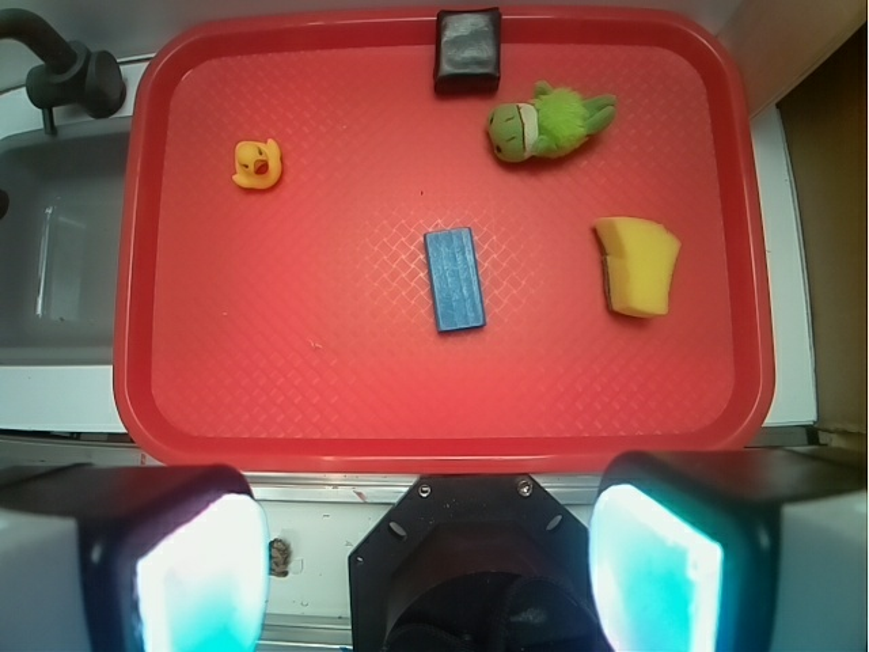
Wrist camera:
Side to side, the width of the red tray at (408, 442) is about 24 centimeters.
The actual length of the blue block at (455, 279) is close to 6 centimeters.
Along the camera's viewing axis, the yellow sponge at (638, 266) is 25 centimeters out.
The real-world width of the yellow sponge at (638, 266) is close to 4 centimeters.
